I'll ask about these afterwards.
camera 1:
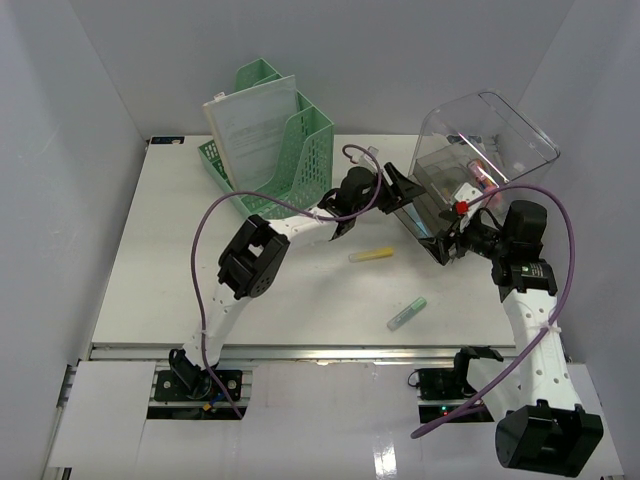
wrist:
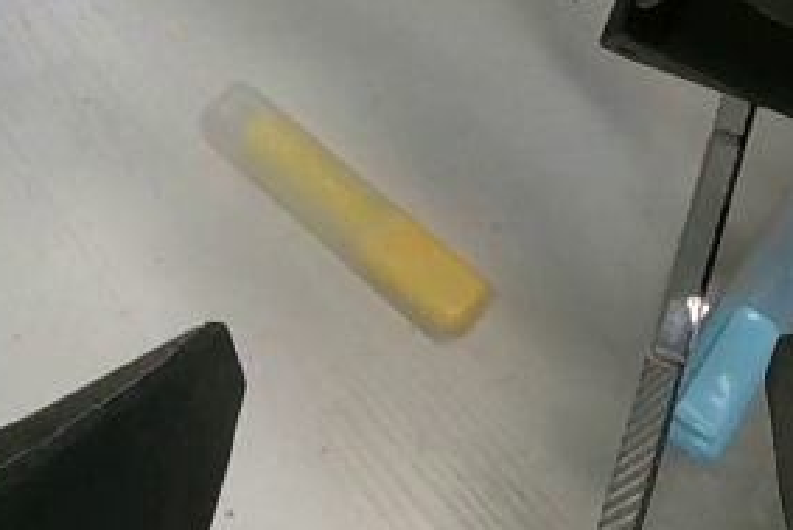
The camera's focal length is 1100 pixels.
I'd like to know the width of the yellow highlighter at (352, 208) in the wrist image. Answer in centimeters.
About 2.6 cm.

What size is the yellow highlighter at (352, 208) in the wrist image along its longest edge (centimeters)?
About 12.2 cm.

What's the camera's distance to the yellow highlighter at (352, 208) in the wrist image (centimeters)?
About 37.3 cm.

